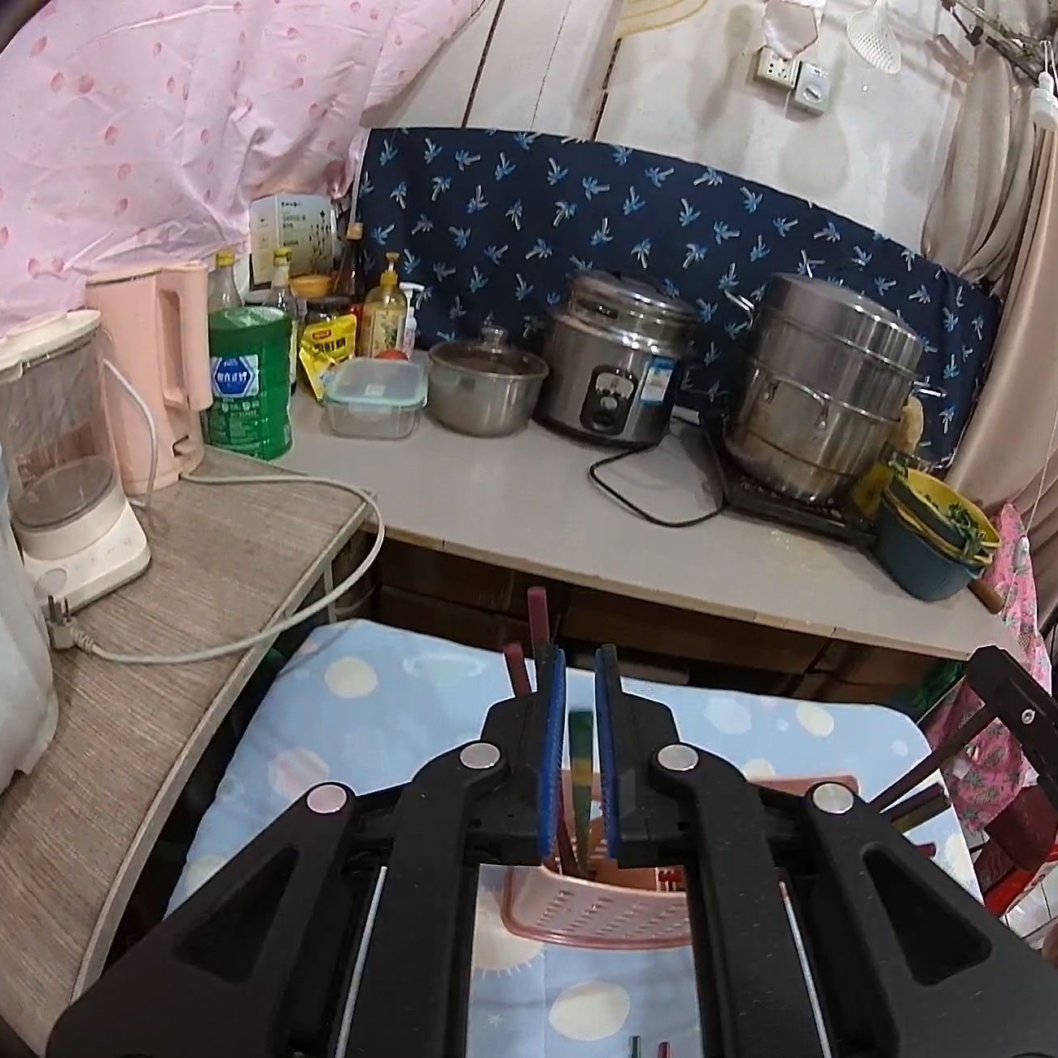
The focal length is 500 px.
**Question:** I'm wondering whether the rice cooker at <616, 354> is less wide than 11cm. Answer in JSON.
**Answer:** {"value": false}

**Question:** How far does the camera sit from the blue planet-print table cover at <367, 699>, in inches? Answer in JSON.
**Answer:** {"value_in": 14.8}

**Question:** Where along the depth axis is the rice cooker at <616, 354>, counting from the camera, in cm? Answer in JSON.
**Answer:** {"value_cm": 71.8}

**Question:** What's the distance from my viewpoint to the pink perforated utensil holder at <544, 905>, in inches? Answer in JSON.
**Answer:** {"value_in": 8.0}

